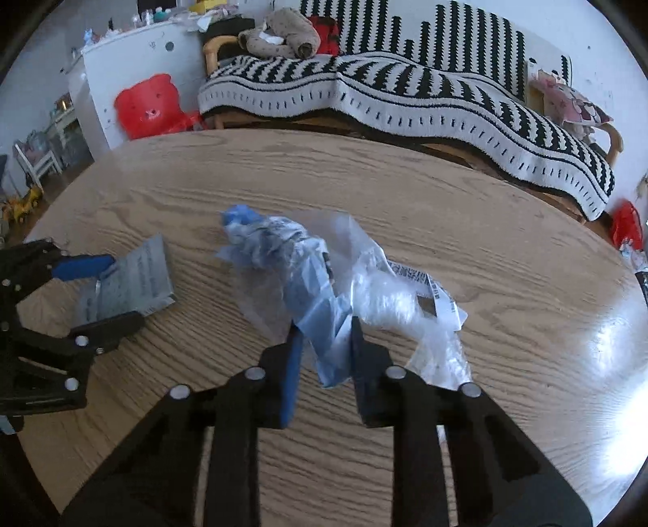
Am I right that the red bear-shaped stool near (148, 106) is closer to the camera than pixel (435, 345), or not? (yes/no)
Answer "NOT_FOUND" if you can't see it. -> no
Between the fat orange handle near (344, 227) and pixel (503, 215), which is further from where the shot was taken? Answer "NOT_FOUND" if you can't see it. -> NOT_FOUND
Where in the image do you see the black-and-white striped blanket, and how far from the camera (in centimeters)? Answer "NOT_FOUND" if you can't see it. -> (405, 93), 55.4 cm
